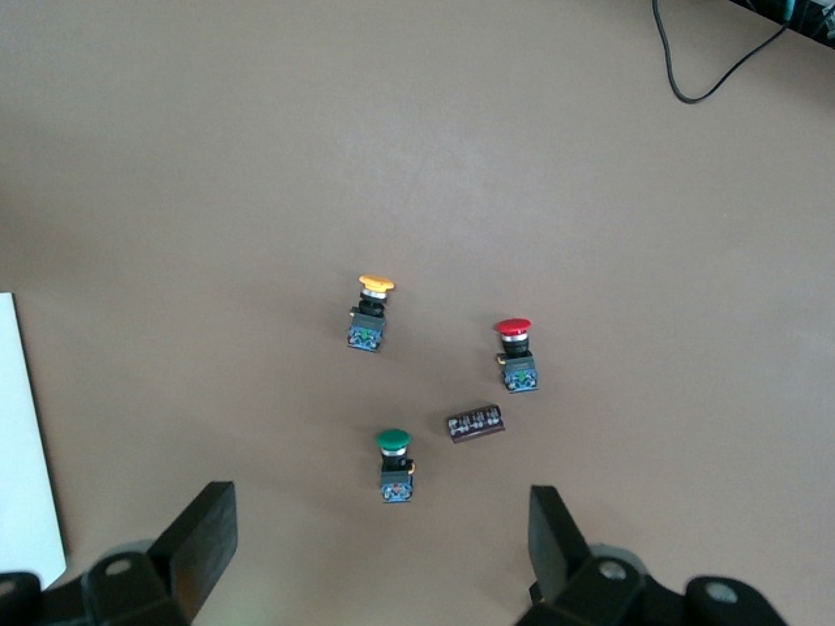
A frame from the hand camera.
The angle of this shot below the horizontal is 82 degrees.
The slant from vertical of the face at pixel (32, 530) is 1 degree.
